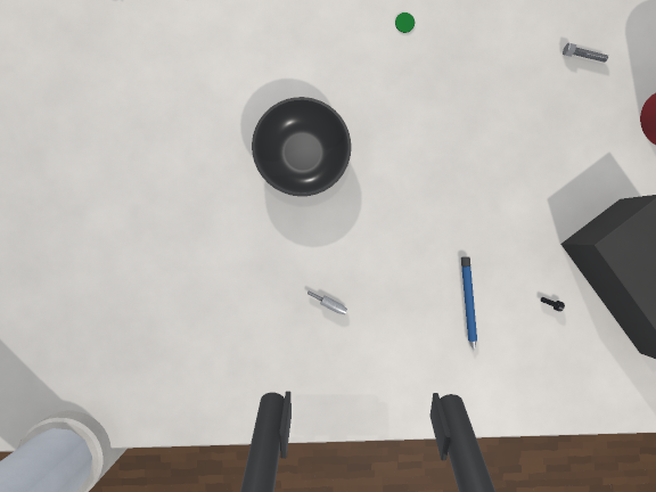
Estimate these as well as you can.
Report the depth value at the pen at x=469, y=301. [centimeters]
44.9 centimetres
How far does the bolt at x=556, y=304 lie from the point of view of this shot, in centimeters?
45.3 centimetres
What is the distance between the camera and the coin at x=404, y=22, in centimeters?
44.7 centimetres
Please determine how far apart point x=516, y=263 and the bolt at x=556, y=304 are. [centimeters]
6.2 centimetres
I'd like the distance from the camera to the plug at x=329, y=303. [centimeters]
44.4 centimetres
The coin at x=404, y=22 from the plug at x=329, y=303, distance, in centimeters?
32.1 centimetres
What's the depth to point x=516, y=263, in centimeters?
45.9 centimetres
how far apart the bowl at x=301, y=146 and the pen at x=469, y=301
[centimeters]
25.2 centimetres
